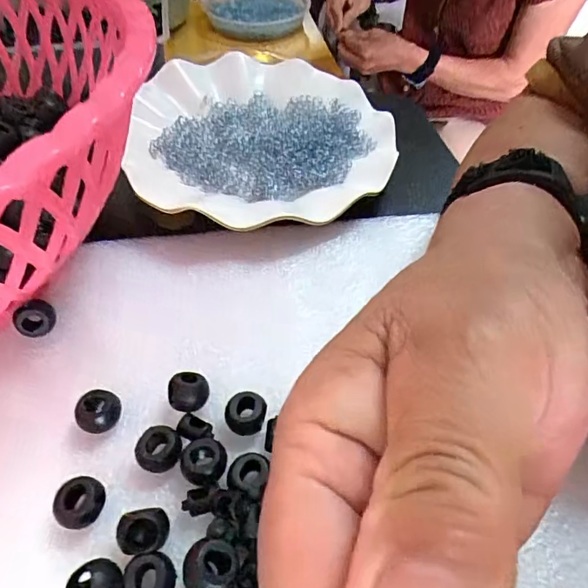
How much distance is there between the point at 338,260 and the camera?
27.2cm

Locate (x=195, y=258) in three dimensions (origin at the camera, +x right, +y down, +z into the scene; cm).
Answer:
(-5.5, -1.9, 27.1)

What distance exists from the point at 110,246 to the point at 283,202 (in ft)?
0.342

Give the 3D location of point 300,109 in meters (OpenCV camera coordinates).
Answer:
(0.005, -0.134, 0.354)

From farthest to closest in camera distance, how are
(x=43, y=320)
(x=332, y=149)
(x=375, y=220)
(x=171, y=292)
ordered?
(x=332, y=149) → (x=375, y=220) → (x=171, y=292) → (x=43, y=320)

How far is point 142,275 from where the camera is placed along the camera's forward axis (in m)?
0.260

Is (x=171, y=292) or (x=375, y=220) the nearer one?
(x=171, y=292)

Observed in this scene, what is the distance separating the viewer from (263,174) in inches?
12.09

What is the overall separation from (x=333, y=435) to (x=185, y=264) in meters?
0.189

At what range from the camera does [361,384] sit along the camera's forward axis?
10.2cm

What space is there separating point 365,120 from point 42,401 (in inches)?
10.33

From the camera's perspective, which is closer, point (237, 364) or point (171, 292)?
point (237, 364)

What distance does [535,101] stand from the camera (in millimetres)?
255

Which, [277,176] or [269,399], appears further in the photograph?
[277,176]

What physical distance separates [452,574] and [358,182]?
0.266 metres

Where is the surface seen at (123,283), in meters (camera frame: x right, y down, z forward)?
(-0.089, -0.006, 0.256)

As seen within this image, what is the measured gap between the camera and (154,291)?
0.833ft

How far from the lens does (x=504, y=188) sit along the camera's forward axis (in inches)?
7.05

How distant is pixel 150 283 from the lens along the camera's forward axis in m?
0.257

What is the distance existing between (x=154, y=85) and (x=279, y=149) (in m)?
0.106

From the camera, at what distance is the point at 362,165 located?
31.7 cm

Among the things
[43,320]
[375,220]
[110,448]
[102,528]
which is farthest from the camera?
[375,220]

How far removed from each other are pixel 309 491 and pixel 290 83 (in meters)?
0.356
